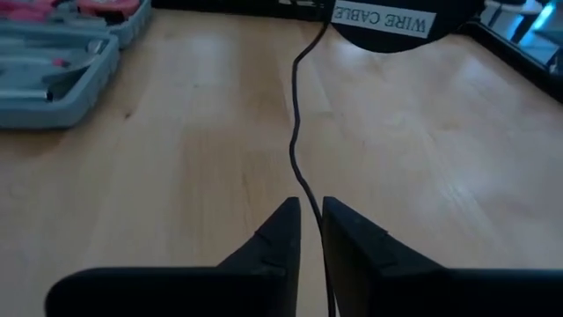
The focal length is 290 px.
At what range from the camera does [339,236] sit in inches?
3.17

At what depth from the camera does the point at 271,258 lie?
0.061 metres

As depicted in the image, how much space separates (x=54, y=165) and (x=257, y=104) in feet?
0.515

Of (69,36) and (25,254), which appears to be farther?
(69,36)

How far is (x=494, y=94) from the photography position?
1.099ft

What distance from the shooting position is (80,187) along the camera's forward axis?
0.177m

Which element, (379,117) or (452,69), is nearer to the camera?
(379,117)

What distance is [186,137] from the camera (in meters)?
0.220

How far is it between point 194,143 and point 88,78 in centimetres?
9.6

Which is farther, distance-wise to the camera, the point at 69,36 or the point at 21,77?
the point at 69,36

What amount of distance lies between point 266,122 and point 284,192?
0.074m

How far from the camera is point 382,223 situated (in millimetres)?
188

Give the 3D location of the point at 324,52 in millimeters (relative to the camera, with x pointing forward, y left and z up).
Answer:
(354, -47, 133)

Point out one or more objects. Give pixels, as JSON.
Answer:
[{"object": "cord", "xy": [295, 132]}]

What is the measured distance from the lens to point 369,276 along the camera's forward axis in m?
0.062

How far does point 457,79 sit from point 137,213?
0.374 meters

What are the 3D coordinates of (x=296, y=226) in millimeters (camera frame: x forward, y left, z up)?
(79, -3, -19)

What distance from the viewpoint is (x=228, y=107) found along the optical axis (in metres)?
0.252
